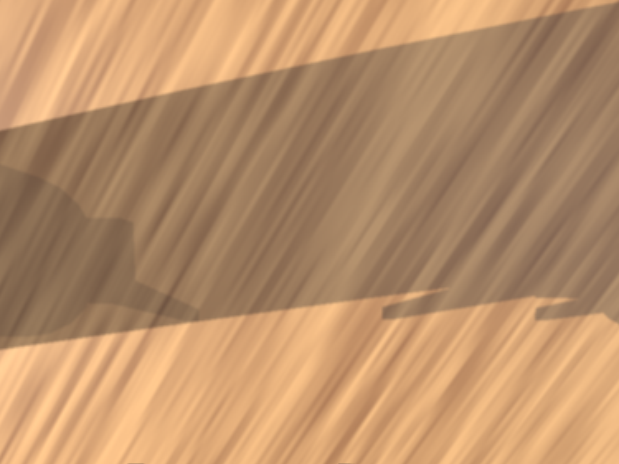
**Question:** how about the point at (x=413, y=241), is it farther than 100 millimetres from the camera
**Answer:** yep

**Question:** Find the distance between the point at (x=35, y=228) and the point at (x=413, y=241). Answer in a sentence.
**Answer:** A string stretched from the point at (x=35, y=228) to the point at (x=413, y=241) would measure 120 millimetres.

**Question:** Need depth of the point at (x=35, y=228) from the camera. Answer in a sentence.
**Answer:** The point at (x=35, y=228) appears at a camera distance of 201 millimetres.

**Question:** How far is the point at (x=600, y=306) from where the picture was taken? Answer in a sentence.
**Answer:** The z-distance from the camera to the point at (x=600, y=306) is 212 millimetres.

**Question:** Between the point at (x=286, y=345) and the point at (x=600, y=306), what's the distance? Answer in a sentence.
**Answer:** In the real scene, the point at (x=286, y=345) and the point at (x=600, y=306) are separated by 105 millimetres, point to point.

